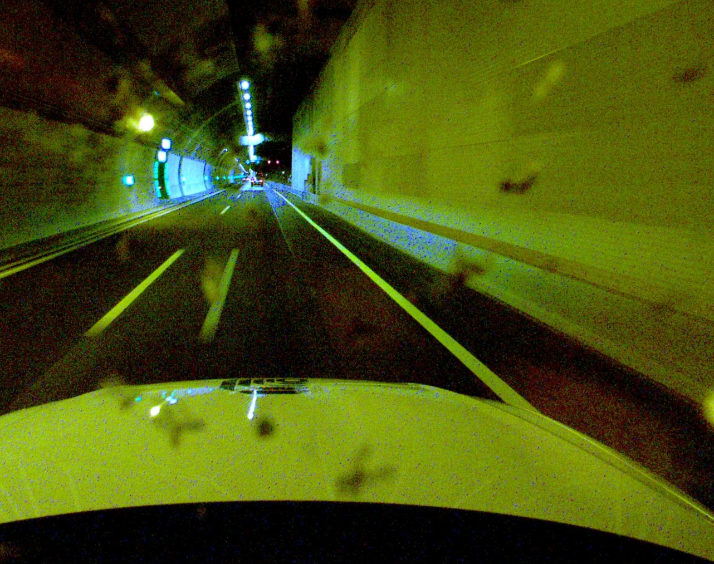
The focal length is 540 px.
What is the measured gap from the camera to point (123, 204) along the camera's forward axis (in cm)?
2006

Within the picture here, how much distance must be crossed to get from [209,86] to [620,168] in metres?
24.2

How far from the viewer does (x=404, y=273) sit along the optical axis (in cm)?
882

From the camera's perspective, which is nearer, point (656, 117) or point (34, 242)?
point (656, 117)

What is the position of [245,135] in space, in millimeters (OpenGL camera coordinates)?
(-15157, 19326, -69455)

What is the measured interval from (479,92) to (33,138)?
1024 centimetres

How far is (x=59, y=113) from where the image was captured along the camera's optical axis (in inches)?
503

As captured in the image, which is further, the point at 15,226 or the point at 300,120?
the point at 300,120

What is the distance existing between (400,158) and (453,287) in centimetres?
736

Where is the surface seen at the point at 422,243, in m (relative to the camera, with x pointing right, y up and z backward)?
(1.08, 0.71, -10.00)

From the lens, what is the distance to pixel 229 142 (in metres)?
65.1

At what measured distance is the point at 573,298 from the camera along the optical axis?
558 cm

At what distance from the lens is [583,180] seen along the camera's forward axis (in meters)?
6.68

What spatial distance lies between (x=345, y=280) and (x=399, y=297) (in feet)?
3.91

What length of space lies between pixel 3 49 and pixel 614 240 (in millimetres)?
10468

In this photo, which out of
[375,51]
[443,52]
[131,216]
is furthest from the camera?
[131,216]

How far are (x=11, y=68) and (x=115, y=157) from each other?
9.93 meters

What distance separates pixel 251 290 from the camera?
23.8 ft

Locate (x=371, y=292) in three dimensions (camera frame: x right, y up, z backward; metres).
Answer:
(0.13, -0.11, -7.37)

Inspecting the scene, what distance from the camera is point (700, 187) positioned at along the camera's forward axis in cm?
511

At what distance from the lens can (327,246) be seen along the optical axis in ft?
39.8

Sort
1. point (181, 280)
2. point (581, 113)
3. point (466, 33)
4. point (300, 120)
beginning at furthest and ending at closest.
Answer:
point (300, 120), point (466, 33), point (181, 280), point (581, 113)

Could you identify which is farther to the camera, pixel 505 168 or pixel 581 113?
pixel 505 168
